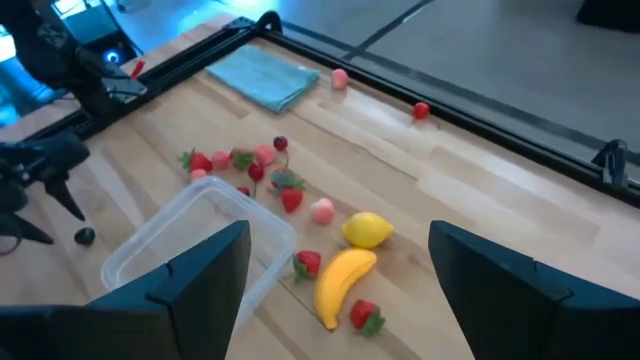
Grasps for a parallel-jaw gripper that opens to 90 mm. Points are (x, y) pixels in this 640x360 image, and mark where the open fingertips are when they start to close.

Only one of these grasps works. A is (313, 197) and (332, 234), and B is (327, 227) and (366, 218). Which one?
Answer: A

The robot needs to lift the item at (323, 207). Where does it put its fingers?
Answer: [[303, 219], [341, 211]]

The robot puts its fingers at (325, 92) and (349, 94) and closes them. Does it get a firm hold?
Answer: No

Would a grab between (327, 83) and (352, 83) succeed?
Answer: Yes

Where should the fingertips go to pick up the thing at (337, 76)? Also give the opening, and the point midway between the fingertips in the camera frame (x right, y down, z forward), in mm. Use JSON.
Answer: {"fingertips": [[326, 84], [353, 81]], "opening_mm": 50, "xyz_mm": [40, -183, 611]}

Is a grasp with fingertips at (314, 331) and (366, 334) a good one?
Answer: No

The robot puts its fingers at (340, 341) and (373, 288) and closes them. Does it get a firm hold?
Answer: Yes

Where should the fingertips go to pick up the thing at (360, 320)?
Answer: [[341, 318], [393, 321]]

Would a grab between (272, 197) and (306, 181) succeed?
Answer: Yes

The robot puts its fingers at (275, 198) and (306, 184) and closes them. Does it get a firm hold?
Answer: Yes

